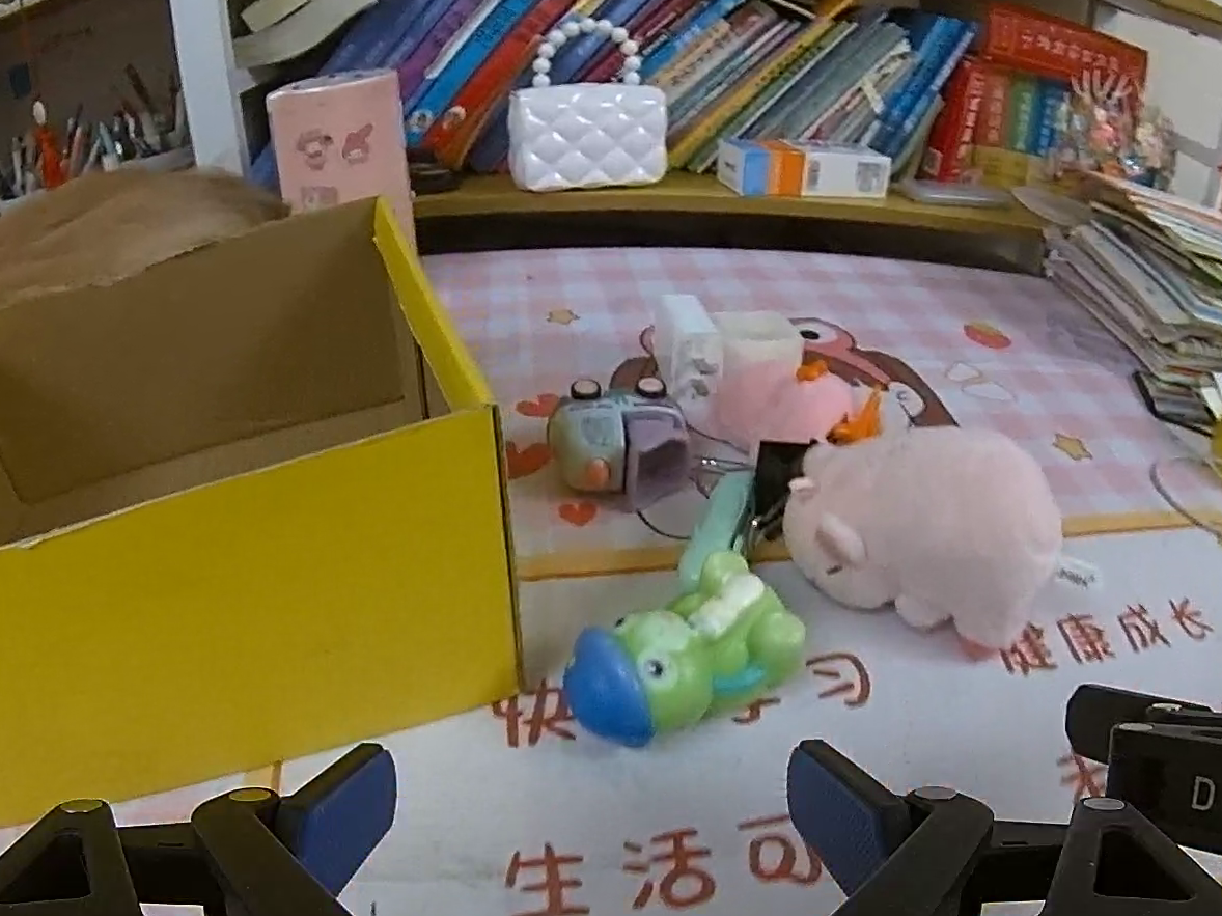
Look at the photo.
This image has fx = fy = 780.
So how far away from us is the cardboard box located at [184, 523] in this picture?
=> The camera's distance to the cardboard box located at [184, 523] comes out to 6.7 inches.
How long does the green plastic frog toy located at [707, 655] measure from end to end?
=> Based on the photo, the length of the green plastic frog toy located at [707, 655] is estimated at 3.0 inches.
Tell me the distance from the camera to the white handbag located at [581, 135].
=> The picture puts the white handbag located at [581, 135] at a depth of 21.2 inches.
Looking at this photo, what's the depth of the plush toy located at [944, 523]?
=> The range from the camera to the plush toy located at [944, 523] is 9.9 inches.
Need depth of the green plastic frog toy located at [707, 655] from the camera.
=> The green plastic frog toy located at [707, 655] is at a depth of 9.5 inches.
